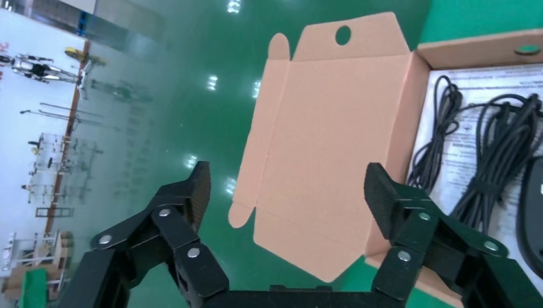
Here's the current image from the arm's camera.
- distance from camera to the spot at <445, 260>: 104 mm
- distance from camera to the spot at <459, 249>: 101 mm
- distance from camera to the spot at <145, 240>: 101 mm
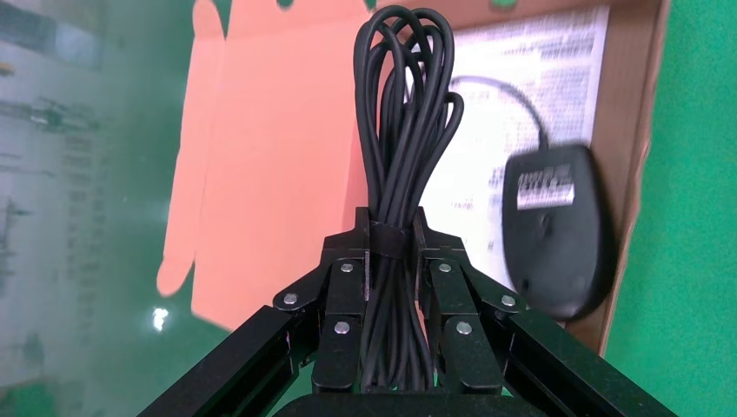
- distance from camera to the spot at <611, 380>: 81 mm
- distance from camera to the spot at <402, 354>: 151 mm
- distance from camera to the spot at <322, 285>: 112 mm
